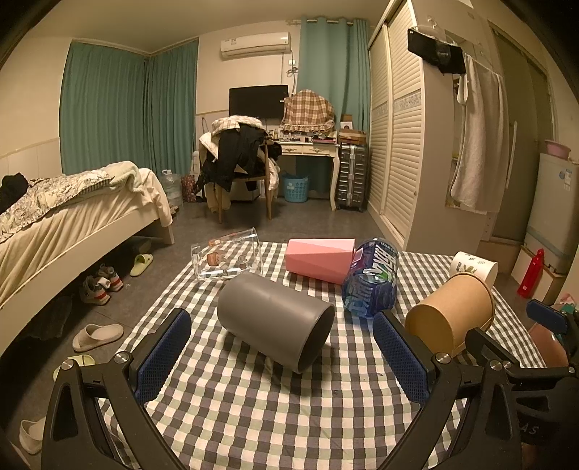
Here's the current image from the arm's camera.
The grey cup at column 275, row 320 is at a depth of 17 cm.
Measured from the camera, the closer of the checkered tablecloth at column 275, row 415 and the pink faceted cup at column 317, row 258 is the checkered tablecloth.
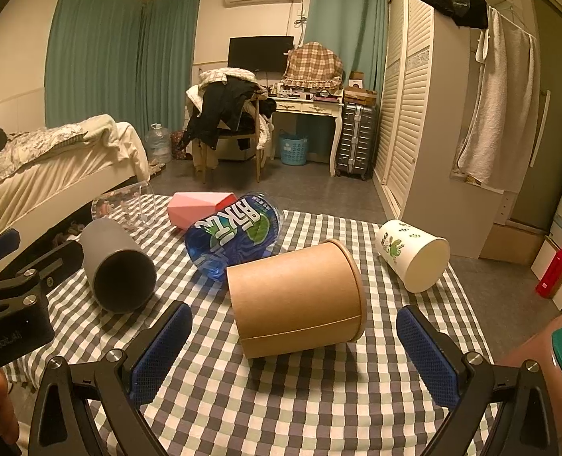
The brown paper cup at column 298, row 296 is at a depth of 15 cm.
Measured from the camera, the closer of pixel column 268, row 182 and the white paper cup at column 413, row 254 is the white paper cup at column 413, row 254.
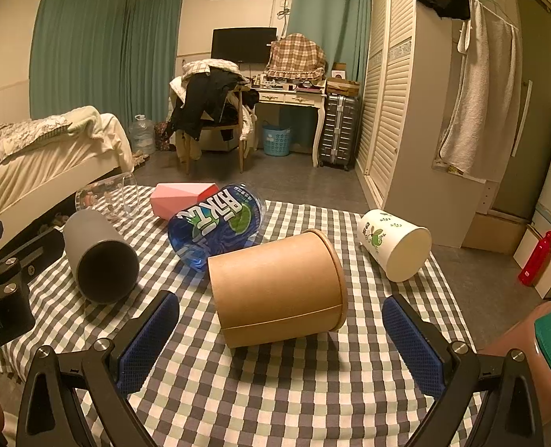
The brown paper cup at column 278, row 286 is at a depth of 15 cm.
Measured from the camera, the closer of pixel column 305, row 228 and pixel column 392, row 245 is pixel column 392, row 245.
